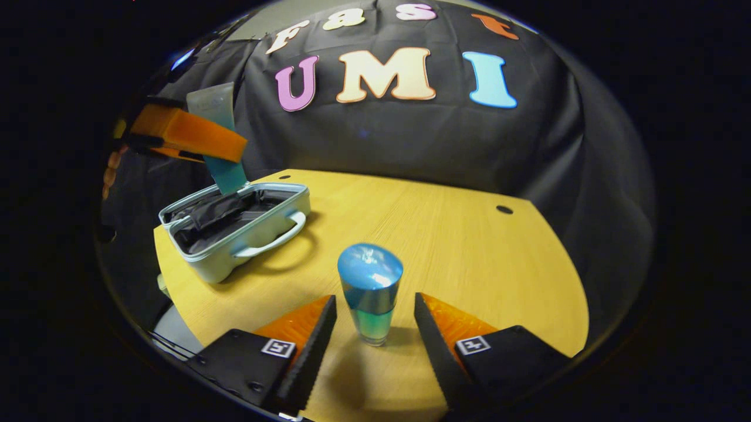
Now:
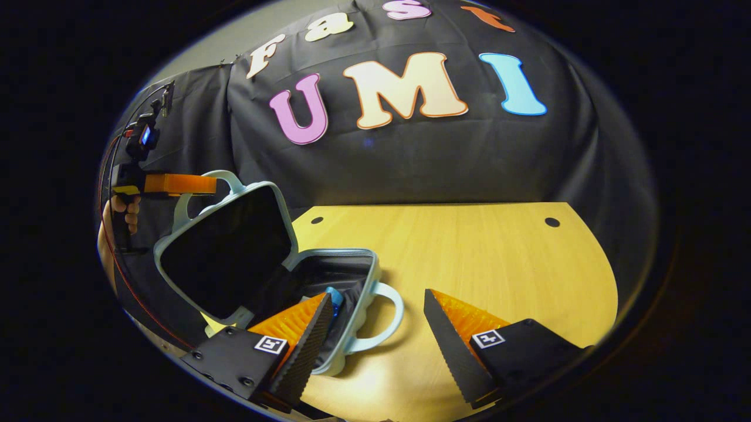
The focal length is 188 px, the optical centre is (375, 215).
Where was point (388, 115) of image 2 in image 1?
[363, 93]
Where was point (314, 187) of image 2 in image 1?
[291, 150]
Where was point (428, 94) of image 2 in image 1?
[402, 80]
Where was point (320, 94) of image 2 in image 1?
[315, 72]
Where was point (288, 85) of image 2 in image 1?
[294, 63]
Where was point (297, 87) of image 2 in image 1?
[299, 64]
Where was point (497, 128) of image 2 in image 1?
[460, 114]
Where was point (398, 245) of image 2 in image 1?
[336, 198]
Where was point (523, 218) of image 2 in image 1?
[473, 201]
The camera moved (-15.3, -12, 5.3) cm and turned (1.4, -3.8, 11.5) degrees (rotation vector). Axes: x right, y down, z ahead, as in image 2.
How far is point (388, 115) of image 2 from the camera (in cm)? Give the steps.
Match in image 1: (363, 93)
Lens distortion: too large to triangulate
Estimated depth: about 54.4 cm
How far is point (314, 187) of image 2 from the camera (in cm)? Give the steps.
Match in image 1: (291, 150)
Lens distortion: too large to triangulate
Estimated depth: about 78.2 cm
